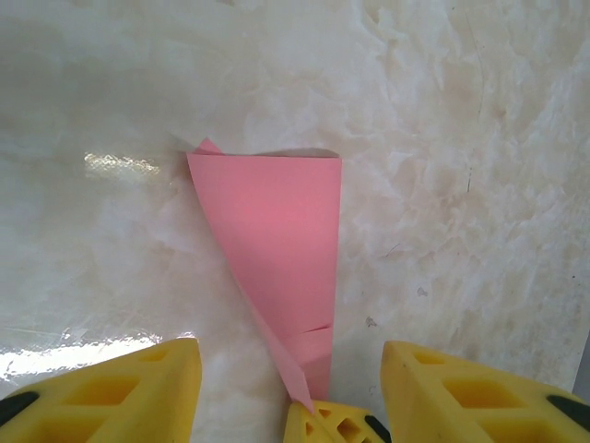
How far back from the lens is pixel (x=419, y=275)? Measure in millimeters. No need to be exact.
262mm
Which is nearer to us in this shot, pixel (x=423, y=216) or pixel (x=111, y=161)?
pixel (x=111, y=161)
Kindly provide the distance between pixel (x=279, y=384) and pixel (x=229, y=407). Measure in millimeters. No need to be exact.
32mm
